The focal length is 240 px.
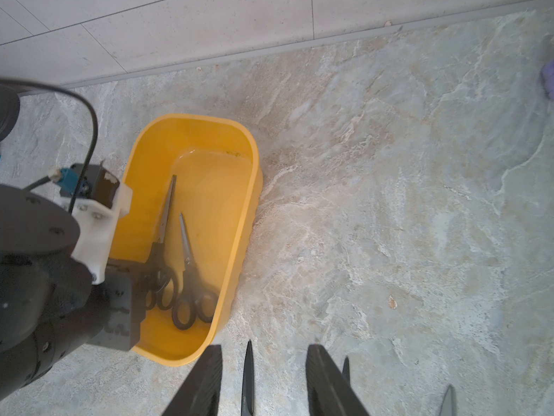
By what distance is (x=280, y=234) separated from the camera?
29.5 cm

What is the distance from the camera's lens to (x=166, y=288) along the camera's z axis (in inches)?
12.00

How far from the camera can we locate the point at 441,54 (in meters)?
0.30

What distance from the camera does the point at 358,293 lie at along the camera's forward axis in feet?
0.86

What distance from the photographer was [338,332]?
258 millimetres

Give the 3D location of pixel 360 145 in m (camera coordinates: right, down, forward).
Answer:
(0.100, -0.069, 0.298)

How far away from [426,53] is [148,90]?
1.334 ft

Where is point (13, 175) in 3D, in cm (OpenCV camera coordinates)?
(-51.8, -5.9, 43.5)

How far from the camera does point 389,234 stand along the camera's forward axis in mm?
270

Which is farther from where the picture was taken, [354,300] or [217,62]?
[217,62]

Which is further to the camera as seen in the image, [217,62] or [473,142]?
[217,62]

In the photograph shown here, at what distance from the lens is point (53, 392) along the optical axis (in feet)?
1.05

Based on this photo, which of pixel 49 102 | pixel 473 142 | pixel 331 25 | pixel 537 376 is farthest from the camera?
pixel 49 102

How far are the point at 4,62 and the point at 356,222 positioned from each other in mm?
675

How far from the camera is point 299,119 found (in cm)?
32.3

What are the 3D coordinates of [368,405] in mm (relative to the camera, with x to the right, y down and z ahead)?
(93, 188, 238)

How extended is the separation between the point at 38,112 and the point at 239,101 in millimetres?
435

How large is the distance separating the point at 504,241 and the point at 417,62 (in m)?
0.21

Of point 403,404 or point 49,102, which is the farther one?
point 49,102

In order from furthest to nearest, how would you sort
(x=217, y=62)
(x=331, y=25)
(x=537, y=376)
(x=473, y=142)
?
1. (x=217, y=62)
2. (x=331, y=25)
3. (x=473, y=142)
4. (x=537, y=376)

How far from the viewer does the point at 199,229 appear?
0.32 meters

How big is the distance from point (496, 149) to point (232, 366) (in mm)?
366

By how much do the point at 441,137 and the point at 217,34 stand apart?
333 millimetres
